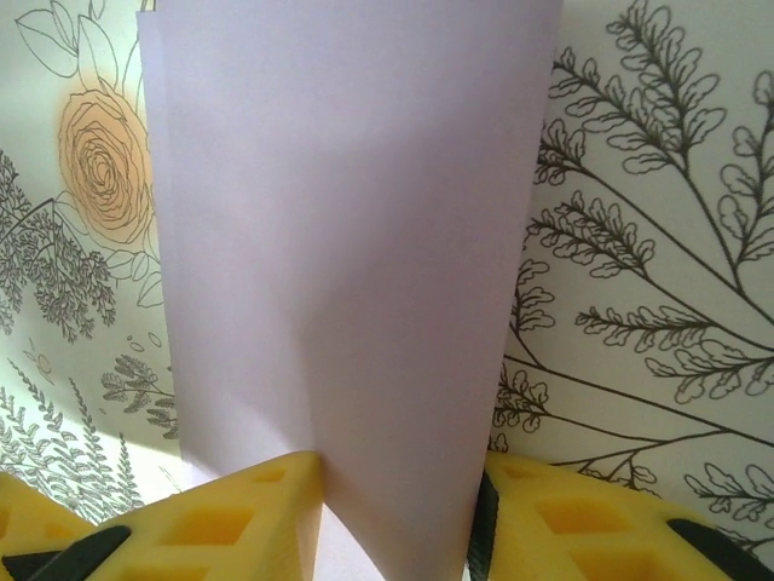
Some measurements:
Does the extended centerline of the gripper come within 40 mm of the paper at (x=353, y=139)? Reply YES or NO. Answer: NO
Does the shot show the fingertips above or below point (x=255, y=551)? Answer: above
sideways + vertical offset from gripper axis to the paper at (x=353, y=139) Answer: left by 7 mm; up by 62 mm
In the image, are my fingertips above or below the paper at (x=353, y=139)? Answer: below
